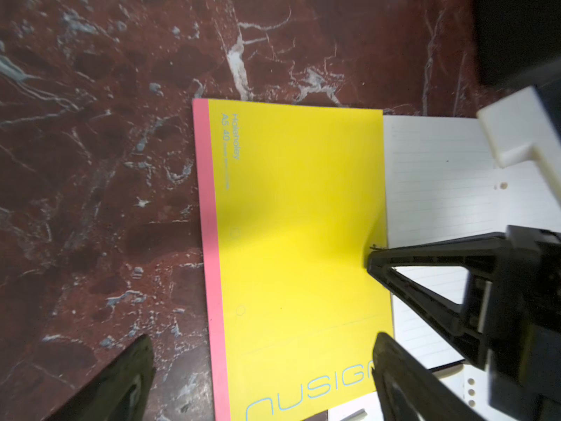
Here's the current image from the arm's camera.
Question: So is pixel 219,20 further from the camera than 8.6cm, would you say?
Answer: Yes

